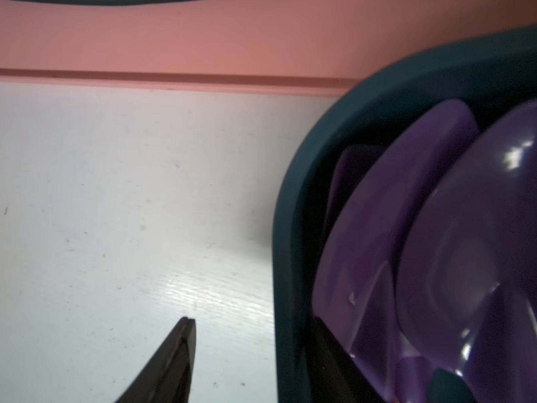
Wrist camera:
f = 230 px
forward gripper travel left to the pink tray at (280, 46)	8 cm
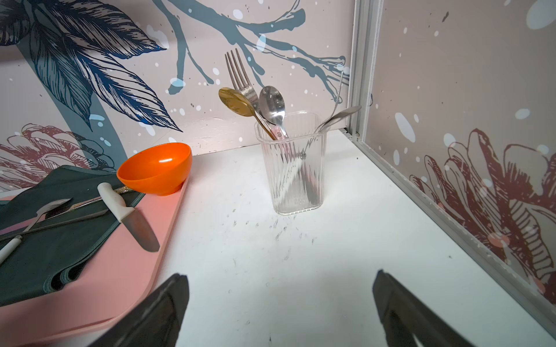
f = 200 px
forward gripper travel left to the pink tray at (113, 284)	8 cm
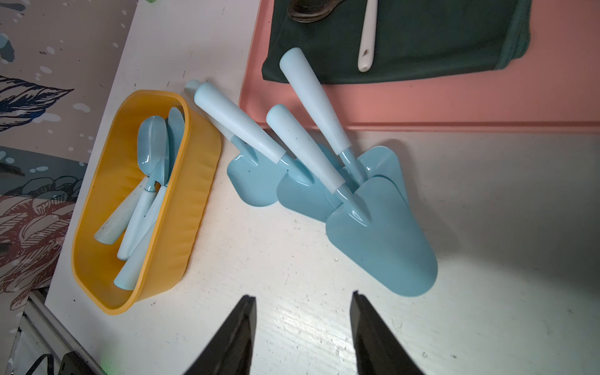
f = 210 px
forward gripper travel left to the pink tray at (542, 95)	11 cm
